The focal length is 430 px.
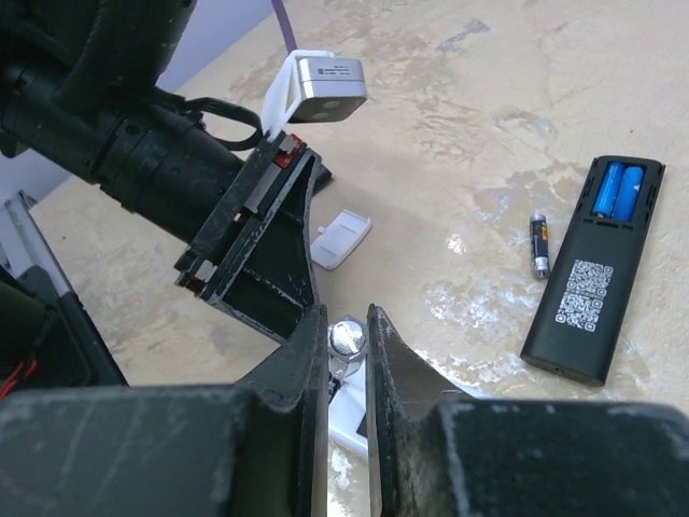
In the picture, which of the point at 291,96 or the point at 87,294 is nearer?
the point at 291,96

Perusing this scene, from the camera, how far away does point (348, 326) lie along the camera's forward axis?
0.122 m

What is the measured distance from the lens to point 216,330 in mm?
310

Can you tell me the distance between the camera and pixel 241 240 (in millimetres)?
208

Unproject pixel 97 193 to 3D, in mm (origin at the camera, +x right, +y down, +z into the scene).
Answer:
(-301, -84, 494)

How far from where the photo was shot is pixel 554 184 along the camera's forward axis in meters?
0.283

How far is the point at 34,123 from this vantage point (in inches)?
7.43

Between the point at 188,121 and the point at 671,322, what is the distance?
0.872 feet

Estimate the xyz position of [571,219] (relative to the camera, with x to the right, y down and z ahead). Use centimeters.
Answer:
(13.7, -2.9, 26.4)

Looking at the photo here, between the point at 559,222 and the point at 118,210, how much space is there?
0.429 m

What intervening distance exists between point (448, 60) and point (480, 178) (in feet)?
0.546

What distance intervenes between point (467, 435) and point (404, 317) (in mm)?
235

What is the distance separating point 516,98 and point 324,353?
0.320 meters

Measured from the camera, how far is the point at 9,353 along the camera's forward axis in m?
0.327

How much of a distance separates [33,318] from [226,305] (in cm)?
24.3

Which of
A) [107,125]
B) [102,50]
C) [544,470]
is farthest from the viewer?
[107,125]

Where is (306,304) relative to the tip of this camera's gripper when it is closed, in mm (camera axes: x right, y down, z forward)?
(-25, 4, 90)

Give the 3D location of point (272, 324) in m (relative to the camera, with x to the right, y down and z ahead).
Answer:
(-0.043, 0.032, 0.228)

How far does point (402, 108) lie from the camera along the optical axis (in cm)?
38.8

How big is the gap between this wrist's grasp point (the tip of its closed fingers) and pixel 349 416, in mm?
97

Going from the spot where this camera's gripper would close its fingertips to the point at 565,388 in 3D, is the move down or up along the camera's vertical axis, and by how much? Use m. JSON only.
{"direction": "down", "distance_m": 0.044}

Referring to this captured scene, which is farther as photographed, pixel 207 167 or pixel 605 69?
pixel 605 69

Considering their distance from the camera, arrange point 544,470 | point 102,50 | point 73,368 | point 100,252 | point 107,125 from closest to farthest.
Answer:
point 544,470, point 102,50, point 107,125, point 73,368, point 100,252

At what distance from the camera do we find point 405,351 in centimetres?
10.2

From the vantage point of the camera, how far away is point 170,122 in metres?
0.207

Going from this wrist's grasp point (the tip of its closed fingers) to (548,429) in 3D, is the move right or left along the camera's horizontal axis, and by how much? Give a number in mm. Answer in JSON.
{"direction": "right", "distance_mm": 16}

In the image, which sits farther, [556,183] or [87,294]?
[87,294]
